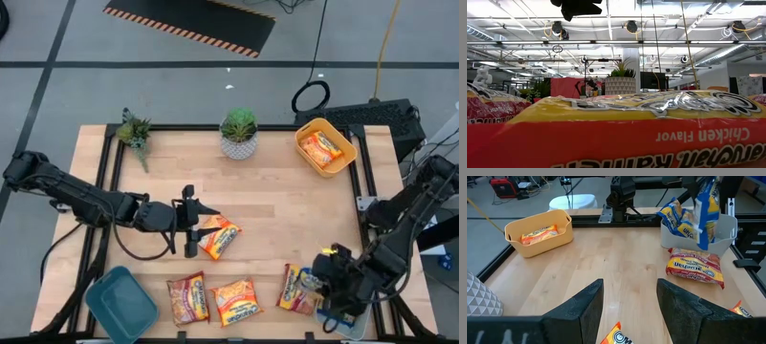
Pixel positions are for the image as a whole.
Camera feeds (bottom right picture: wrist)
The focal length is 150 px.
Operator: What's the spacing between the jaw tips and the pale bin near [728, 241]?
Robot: The pale bin near [728, 241] is 39.3 centimeters away.
